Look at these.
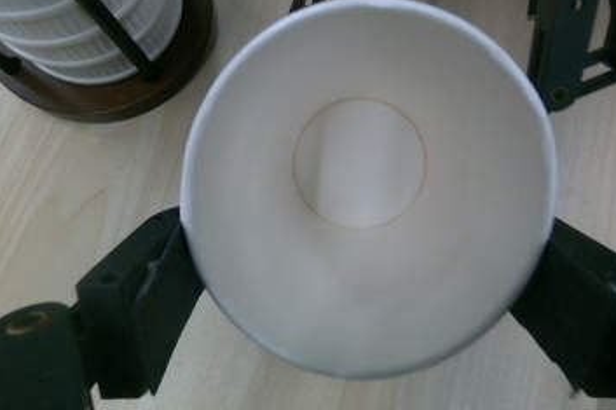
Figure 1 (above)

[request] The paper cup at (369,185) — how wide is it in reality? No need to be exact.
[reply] 3 inches.
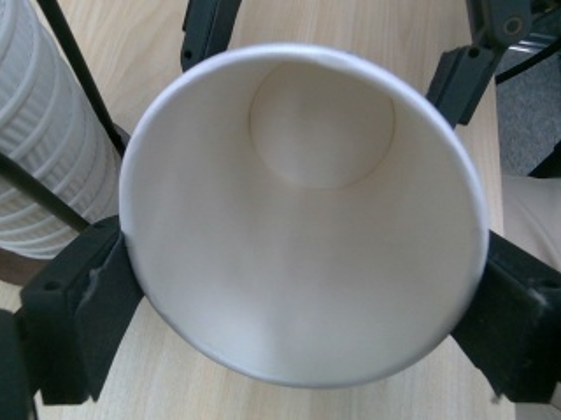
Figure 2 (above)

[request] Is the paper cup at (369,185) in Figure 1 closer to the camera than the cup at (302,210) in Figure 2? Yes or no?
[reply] Yes.
